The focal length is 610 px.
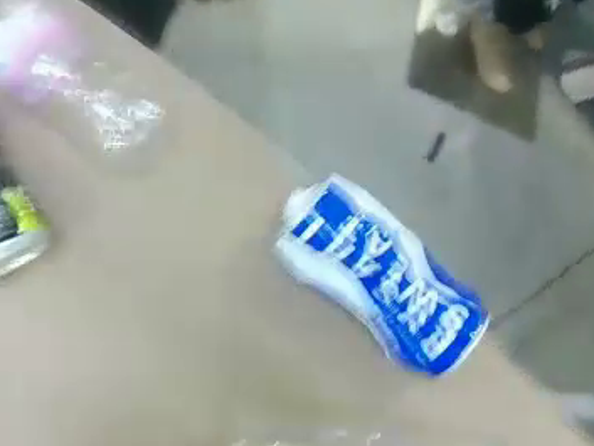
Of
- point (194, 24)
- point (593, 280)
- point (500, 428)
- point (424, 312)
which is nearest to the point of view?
point (424, 312)

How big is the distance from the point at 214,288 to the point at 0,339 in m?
0.128

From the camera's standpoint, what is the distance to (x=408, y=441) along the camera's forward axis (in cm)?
36.2

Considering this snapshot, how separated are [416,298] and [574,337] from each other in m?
1.282

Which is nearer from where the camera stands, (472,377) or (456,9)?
(472,377)

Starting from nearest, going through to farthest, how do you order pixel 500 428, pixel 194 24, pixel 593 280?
pixel 500 428 → pixel 194 24 → pixel 593 280

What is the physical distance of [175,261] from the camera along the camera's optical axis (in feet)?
1.136

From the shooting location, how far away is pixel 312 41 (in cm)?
137.6

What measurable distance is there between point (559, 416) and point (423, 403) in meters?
0.119

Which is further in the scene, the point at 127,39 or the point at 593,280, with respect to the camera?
the point at 593,280

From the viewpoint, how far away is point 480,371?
1.266 ft

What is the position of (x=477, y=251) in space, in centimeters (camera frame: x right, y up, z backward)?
(42.2, -5.8, -138.1)

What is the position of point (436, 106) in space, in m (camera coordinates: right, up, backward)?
(0.339, 0.283, -1.429)

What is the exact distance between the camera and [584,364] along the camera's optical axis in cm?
141.8

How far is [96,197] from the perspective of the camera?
34.2 cm

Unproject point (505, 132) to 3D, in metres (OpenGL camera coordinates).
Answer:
(0.529, 0.237, -1.471)

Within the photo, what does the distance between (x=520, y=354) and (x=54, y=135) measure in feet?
4.204

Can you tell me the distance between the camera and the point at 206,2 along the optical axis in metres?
1.340

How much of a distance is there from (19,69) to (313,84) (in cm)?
109.1

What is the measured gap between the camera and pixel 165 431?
1.063ft

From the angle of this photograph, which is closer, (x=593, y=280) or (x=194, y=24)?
(x=194, y=24)

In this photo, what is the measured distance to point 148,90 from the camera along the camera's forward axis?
1.200 feet

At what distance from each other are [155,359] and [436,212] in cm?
111.9
